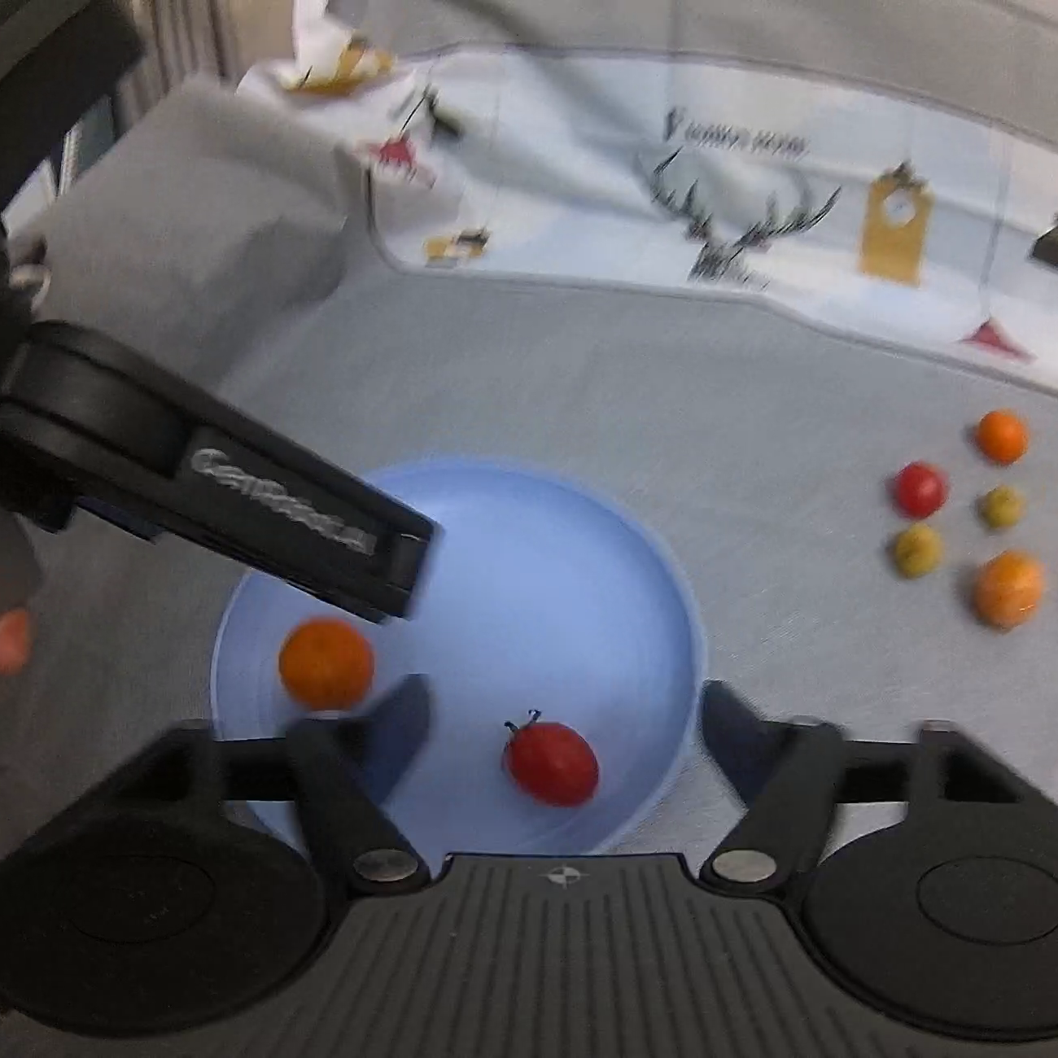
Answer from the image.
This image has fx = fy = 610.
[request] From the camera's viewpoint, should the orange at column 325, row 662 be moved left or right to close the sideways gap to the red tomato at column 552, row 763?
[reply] Right.
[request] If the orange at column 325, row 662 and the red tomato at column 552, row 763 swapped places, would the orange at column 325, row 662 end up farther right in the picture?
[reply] Yes.
